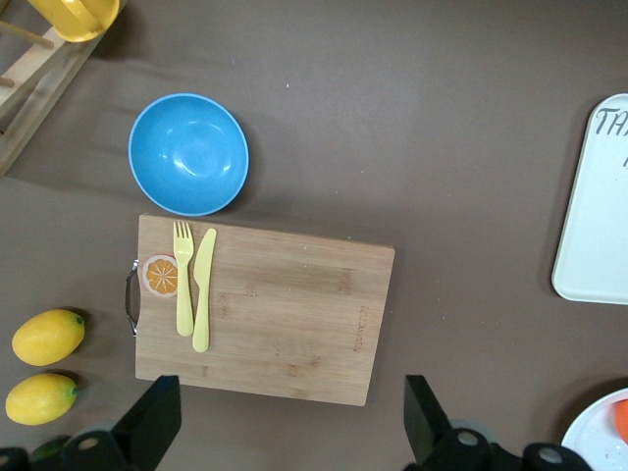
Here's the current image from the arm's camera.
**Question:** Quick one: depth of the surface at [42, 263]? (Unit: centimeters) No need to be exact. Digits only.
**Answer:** 51

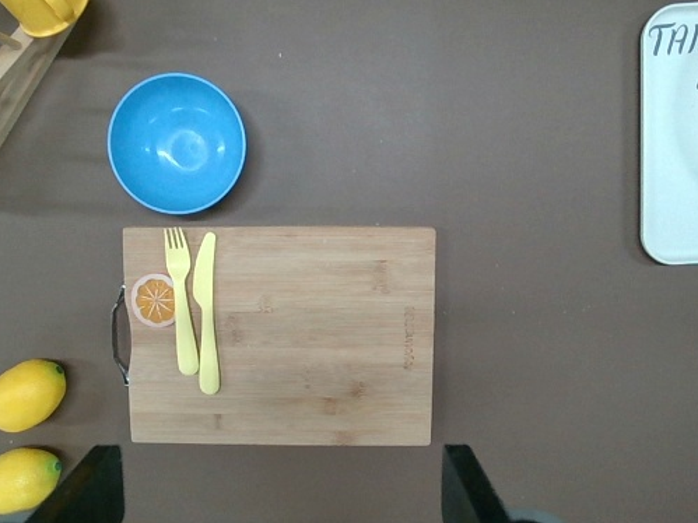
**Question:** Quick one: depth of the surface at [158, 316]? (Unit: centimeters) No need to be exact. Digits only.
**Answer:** 56

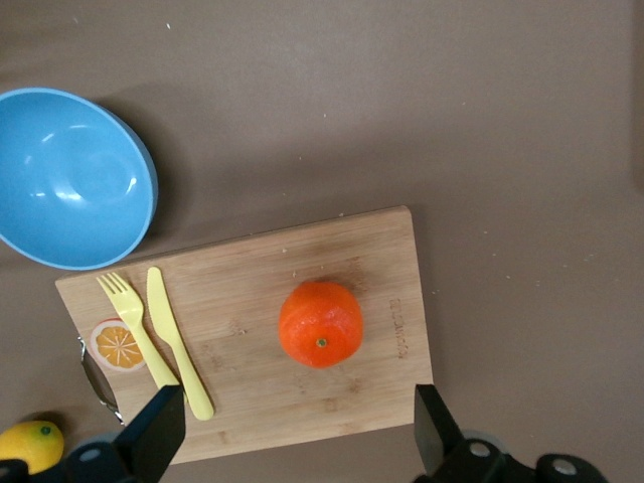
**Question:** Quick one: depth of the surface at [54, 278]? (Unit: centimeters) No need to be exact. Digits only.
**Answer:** 37

